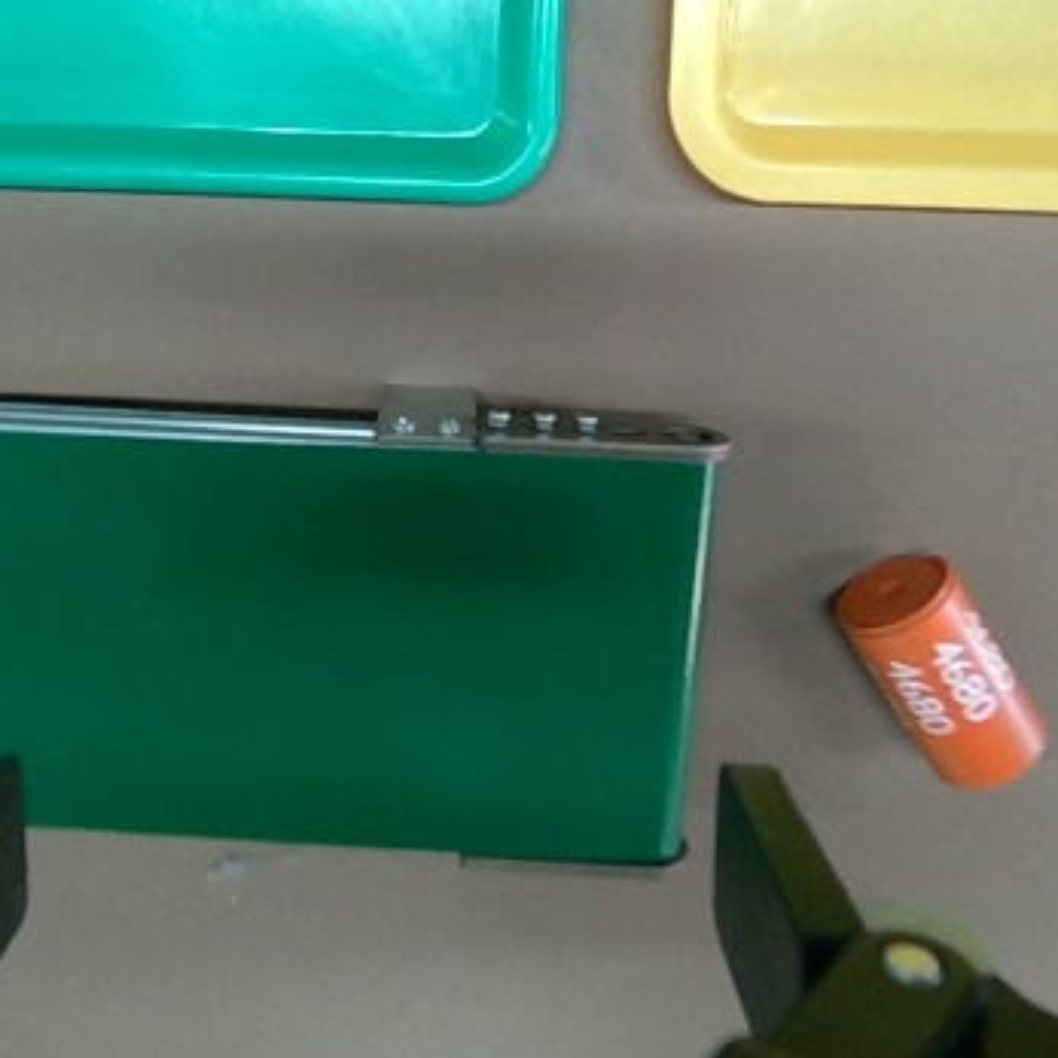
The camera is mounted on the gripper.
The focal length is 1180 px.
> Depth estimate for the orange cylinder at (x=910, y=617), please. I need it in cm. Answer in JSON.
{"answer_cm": 42.4}
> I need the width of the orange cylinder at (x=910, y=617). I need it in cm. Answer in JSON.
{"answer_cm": 4.3}
